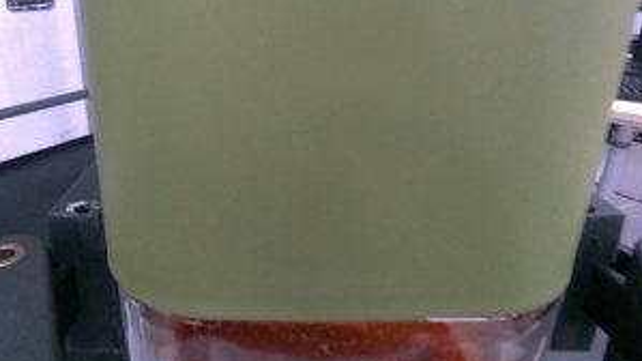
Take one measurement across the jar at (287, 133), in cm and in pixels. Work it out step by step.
True size ≈ 6.1 cm
Edges: (95, 133), (602, 133)
Size in the image = 602 - 95 = 507 px
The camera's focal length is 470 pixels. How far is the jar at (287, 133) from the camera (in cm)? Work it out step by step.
Depth = focal length * true size / size in the image = 470 * 6.1 / 507 = 5.7 cm
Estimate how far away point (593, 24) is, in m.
0.050
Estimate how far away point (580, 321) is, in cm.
7.9
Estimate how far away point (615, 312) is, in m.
0.071
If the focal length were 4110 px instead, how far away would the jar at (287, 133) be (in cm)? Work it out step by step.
Depth = focal length * true size / size in the image = 4110 * 6.1 / 507 = 49.4 cm
